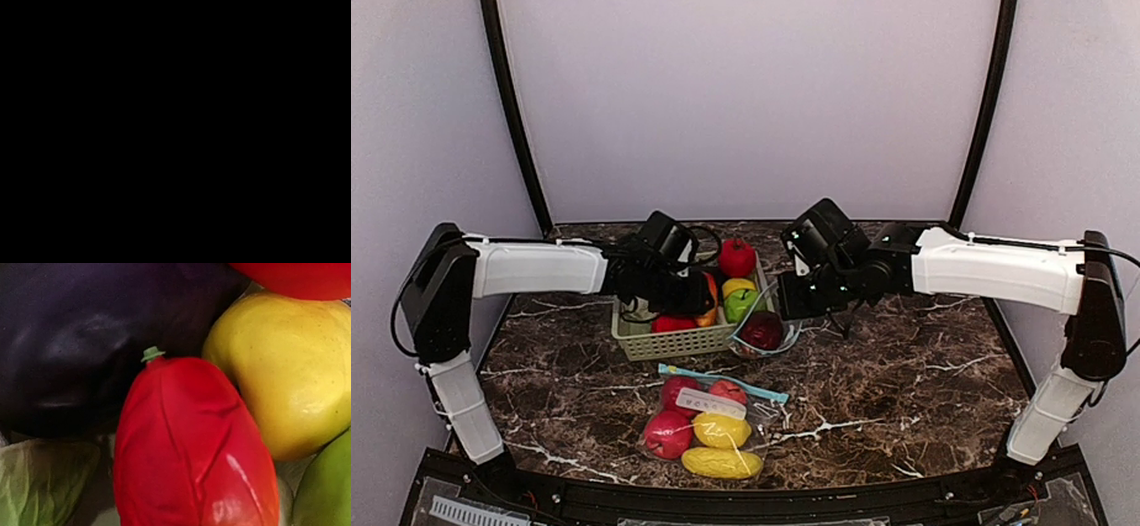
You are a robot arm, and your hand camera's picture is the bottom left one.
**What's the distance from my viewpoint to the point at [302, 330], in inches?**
4.0 in.

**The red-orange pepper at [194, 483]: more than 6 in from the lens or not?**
Nope.

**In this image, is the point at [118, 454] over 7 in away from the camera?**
Nope.

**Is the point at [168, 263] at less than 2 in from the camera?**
Nope.

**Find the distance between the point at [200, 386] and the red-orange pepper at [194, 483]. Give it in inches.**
0.9 in.

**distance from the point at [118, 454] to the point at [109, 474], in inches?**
3.1 in.

